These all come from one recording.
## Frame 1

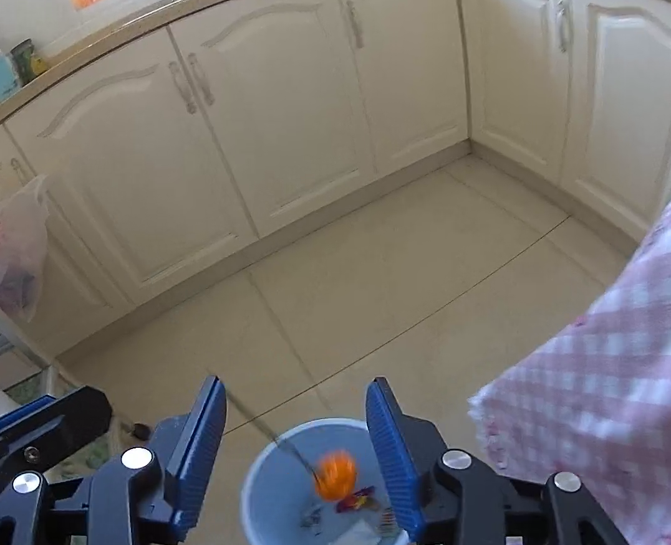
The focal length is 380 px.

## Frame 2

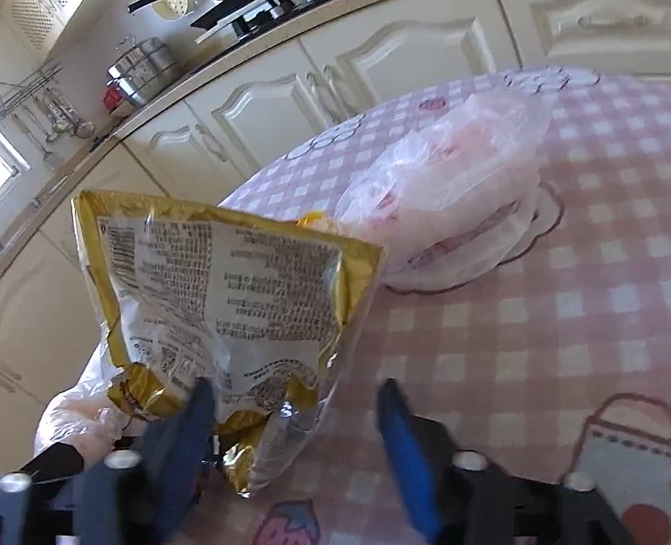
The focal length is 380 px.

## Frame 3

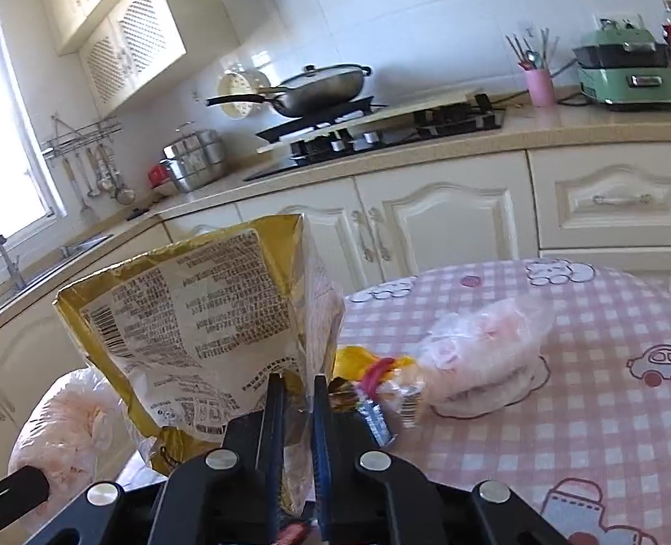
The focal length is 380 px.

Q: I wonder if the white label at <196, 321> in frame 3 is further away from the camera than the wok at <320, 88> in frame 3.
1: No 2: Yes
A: 1
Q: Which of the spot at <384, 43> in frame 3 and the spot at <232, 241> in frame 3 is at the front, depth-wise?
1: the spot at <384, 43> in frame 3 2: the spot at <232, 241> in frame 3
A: 2
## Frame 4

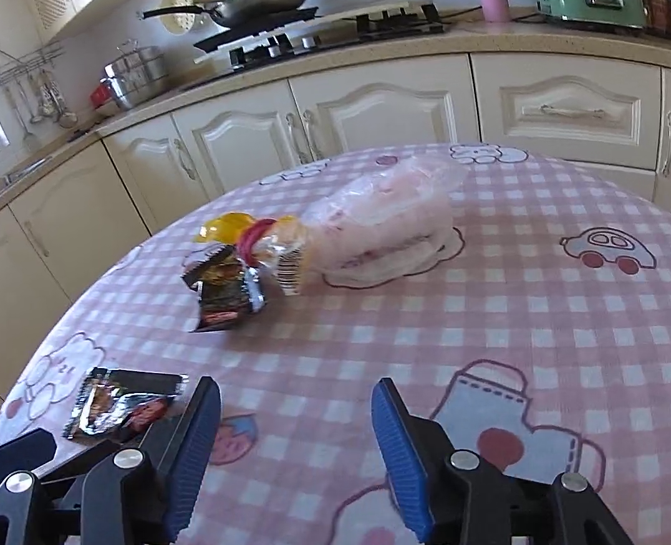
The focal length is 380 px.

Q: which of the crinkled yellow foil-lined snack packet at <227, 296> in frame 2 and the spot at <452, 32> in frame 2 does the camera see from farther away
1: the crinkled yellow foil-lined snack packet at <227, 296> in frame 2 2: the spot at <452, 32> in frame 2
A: 2
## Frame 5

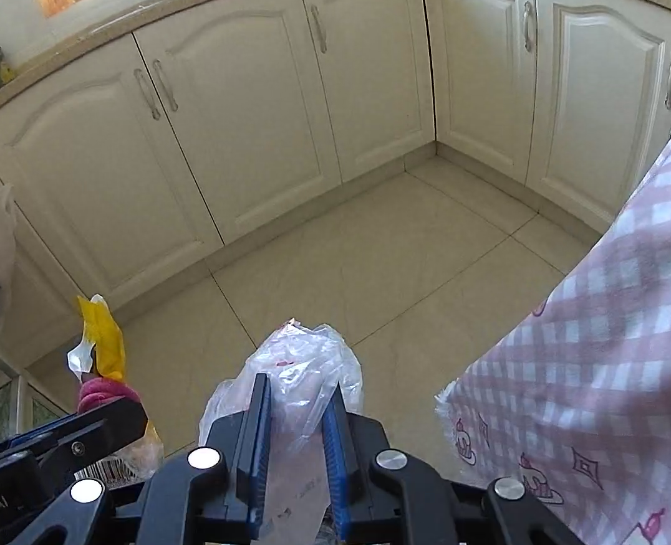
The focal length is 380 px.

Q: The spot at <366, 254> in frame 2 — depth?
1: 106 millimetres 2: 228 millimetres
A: 1
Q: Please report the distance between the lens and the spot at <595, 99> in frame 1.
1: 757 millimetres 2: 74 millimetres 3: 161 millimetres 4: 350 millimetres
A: 1
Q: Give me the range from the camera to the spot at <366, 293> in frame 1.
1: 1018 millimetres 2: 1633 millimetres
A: 1
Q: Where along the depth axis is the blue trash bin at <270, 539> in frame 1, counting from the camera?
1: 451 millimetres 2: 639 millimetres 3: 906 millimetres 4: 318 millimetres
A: 1
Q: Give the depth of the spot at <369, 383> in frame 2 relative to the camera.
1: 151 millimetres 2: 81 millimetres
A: 1
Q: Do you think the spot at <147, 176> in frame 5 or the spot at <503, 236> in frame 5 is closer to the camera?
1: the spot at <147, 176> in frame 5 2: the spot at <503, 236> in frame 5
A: 1
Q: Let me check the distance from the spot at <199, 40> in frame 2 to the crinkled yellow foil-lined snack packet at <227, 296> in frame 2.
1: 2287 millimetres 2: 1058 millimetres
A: 2
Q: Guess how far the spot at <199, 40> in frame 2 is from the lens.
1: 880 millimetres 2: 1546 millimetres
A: 1
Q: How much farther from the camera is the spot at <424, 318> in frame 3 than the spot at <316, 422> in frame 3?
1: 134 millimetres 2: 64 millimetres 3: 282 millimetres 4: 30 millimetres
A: 3
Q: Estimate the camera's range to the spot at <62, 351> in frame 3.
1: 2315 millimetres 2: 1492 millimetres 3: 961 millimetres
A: 3
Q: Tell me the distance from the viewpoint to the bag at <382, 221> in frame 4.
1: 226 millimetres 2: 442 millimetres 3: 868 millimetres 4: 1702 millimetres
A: 1
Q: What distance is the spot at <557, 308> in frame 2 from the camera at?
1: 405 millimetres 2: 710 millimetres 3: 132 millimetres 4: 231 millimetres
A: 3
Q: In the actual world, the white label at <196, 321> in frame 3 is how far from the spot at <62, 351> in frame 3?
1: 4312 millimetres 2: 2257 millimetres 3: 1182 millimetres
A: 3
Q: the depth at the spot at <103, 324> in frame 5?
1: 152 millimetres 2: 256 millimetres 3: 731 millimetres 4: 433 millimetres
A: 1
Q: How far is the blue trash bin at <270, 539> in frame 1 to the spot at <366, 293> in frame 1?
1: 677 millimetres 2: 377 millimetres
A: 1
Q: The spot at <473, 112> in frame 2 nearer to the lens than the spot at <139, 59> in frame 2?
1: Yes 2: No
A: 1
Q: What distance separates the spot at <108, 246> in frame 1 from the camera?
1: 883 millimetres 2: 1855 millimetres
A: 1
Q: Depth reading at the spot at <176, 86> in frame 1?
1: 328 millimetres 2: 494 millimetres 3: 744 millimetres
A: 3
